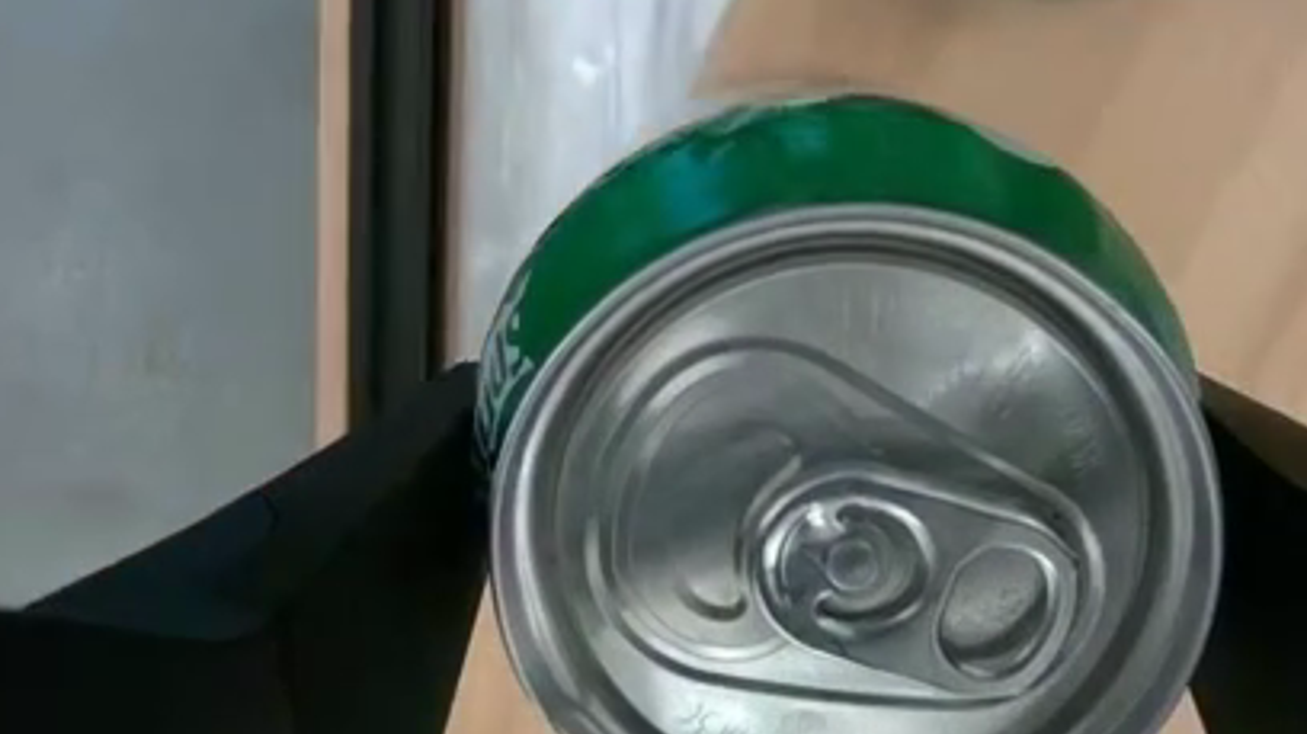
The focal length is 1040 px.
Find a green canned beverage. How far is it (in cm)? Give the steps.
Position in the image: (847, 450)
Edges: (488, 455), (1209, 455)
Size in pixels = 1209 − 488 = 721 px
Actual size ≈ 5.4 cm
Depth = focal length × actual size ÷ size in pixels = 1040 × 5.4 ÷ 721 = 7.8 cm
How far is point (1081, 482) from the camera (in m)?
0.08
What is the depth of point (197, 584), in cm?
6.3
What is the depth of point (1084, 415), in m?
0.08
